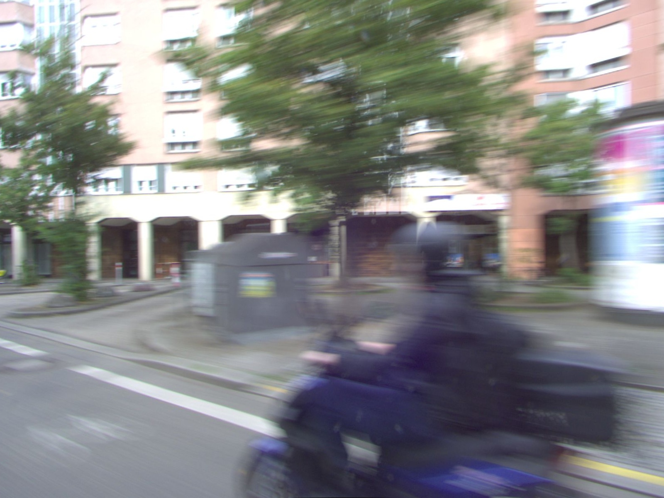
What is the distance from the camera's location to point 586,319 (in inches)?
342

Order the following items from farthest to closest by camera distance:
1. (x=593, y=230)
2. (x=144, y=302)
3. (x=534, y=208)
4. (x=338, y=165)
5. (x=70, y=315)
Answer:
(x=593, y=230)
(x=534, y=208)
(x=144, y=302)
(x=70, y=315)
(x=338, y=165)

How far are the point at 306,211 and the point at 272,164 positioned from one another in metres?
8.40

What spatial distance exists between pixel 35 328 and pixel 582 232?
23916 mm

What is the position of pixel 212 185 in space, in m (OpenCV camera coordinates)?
(-6.51, -3.29, 22.30)

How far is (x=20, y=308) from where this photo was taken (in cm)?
1116

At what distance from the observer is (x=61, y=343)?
7.53m

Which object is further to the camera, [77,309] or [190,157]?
[77,309]

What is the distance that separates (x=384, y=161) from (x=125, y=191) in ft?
64.9

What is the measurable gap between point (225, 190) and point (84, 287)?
35.3ft

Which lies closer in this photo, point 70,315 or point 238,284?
point 238,284

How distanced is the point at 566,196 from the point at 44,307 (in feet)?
59.9

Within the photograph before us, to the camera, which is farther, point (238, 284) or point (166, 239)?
point (166, 239)

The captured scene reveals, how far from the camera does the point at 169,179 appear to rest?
74.8 feet

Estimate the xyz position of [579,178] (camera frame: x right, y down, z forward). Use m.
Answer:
(9.69, -2.64, 15.79)

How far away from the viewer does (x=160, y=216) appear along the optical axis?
22.7 meters

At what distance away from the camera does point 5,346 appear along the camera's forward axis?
7204 millimetres

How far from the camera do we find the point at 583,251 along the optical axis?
21781 mm

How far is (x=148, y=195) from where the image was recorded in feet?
74.8

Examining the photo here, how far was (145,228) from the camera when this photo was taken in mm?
22830

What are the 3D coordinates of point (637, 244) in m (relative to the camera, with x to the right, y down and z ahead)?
(5.89, -0.08, 7.76)

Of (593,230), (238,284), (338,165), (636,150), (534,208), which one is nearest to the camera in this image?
(238,284)

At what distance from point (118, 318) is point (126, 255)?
58.0 ft
